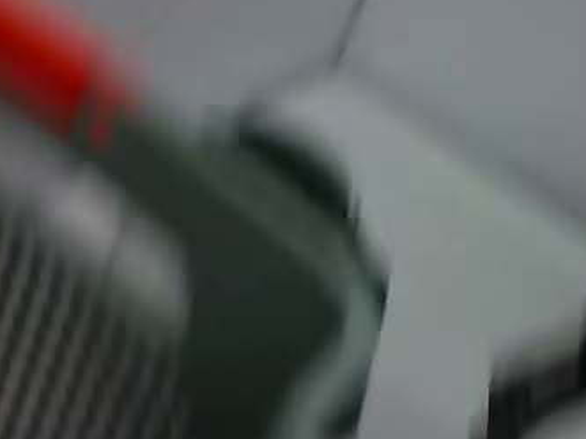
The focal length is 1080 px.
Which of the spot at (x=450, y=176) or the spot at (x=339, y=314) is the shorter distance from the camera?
The spot at (x=339, y=314)

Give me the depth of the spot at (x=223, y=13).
27.4 in

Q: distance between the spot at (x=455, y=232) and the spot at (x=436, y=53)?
6.4 in

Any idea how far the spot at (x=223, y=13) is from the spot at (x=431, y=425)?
11.5 in

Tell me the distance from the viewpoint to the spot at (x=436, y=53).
33.9 in

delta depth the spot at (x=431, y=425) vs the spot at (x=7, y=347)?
7.6 in

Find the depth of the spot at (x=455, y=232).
30.9 in

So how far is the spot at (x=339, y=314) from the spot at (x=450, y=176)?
21.9 in

